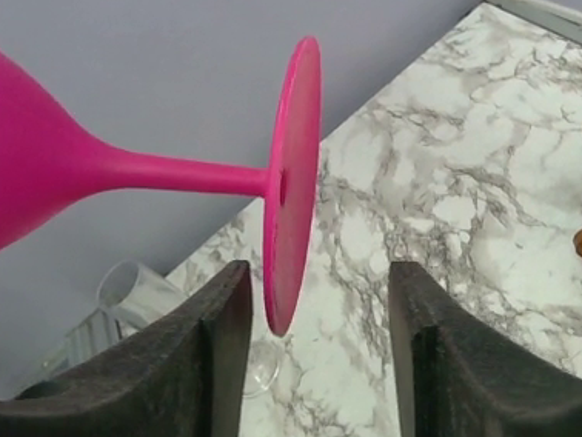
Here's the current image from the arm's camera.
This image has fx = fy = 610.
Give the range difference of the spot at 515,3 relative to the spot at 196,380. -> About 71.5 centimetres further away.
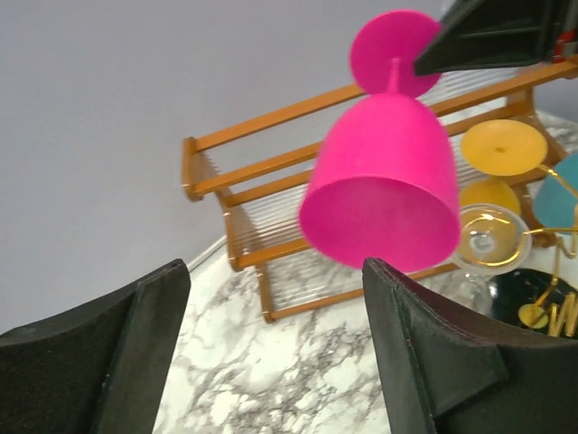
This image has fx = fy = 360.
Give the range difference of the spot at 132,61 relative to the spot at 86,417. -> About 41.0 centimetres further away.
